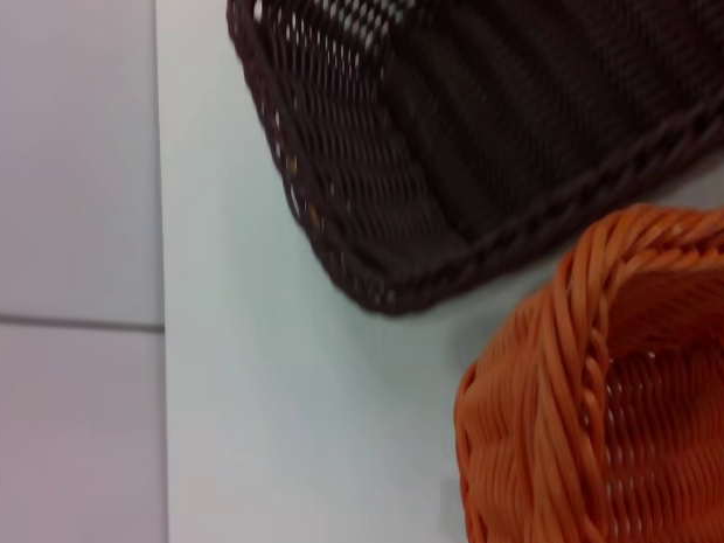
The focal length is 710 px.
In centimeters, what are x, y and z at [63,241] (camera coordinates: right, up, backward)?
(-18.4, 1.9, -44.1)

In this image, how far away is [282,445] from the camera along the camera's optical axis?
42.5 centimetres

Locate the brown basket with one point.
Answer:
[459, 144]

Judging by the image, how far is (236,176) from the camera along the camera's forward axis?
480mm

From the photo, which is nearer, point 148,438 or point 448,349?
point 448,349

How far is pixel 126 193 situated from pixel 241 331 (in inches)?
5.08

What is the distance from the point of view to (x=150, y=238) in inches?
19.66

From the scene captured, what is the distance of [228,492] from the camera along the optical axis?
0.443 metres

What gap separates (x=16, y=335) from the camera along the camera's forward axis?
407 millimetres

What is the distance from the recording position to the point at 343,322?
41.0 centimetres

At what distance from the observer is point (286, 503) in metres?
0.416

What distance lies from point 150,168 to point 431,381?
0.268 meters

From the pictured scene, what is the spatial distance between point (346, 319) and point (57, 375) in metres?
0.176

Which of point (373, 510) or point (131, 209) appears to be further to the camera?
point (131, 209)

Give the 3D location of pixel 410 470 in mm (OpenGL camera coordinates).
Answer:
(25, -104, -375)

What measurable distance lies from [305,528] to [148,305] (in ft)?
0.608

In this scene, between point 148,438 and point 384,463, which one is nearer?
point 384,463

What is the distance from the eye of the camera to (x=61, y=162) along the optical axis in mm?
450
